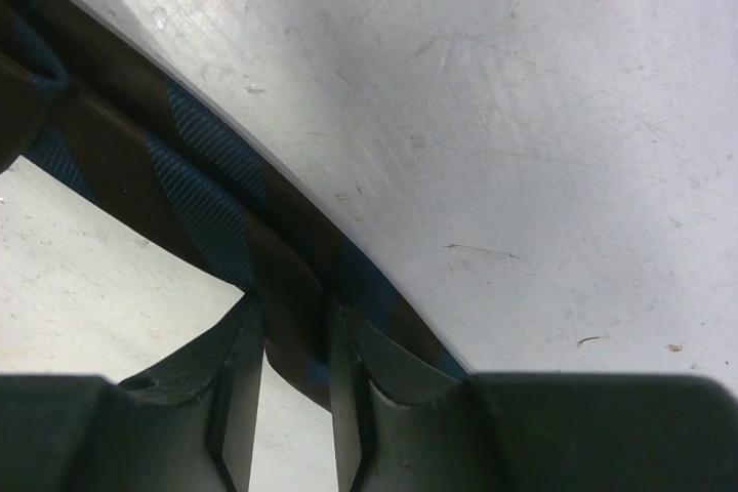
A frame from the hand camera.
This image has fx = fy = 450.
How far is the fabric at pixel (8, 79) laterally from where the fingertips are? (in cm) A rough figure will do. Reply in plain English. Probably 5 centimeters left.
What depth does the camera see the fabric at pixel (8, 79) at? (in cm) A rough figure will do. Reply in plain English. It's roughly 8 centimeters from the lens.
